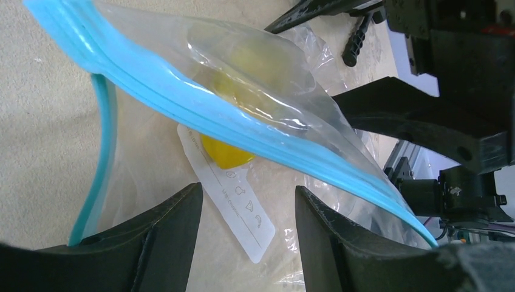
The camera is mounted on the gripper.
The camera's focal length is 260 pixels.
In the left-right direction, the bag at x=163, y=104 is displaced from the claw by 2.2 cm left.
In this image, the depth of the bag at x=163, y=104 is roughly 7.8 cm.
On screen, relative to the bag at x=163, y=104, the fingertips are lower.
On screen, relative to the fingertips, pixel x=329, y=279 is lower.
